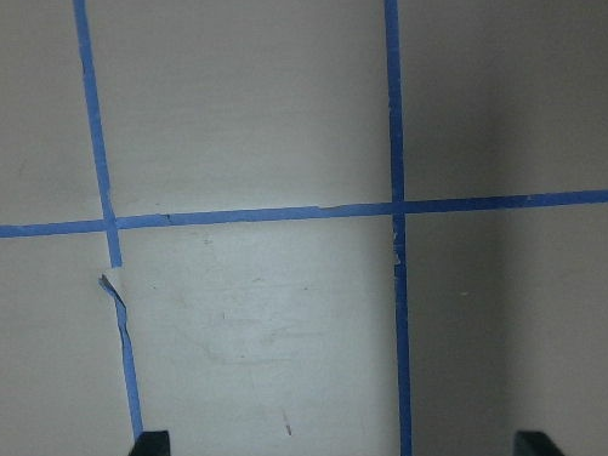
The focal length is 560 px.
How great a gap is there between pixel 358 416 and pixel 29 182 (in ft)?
1.149

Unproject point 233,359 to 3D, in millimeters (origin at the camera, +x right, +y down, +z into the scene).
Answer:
(-62, 117, 493)

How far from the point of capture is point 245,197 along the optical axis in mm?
464

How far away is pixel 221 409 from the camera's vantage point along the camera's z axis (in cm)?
50.4

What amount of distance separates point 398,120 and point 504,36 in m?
0.097

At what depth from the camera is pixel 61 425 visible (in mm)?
521

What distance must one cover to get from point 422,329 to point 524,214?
0.409ft

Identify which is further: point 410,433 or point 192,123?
point 410,433

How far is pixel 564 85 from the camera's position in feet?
1.398

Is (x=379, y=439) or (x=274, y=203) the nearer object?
(x=274, y=203)

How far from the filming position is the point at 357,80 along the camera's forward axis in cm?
43.8

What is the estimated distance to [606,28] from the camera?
1.366ft

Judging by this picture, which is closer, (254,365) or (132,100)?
(132,100)

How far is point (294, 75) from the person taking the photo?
0.442m

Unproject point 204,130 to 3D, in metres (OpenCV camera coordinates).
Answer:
(-0.081, -0.079, 0.456)

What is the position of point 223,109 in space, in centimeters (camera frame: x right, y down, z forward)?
(-6.4, -9.5, 45.2)

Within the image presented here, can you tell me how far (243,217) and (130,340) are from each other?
0.506ft

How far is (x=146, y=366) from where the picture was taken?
0.502m

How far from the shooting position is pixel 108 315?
49.5 cm

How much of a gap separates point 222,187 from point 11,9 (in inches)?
8.70

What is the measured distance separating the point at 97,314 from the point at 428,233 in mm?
297
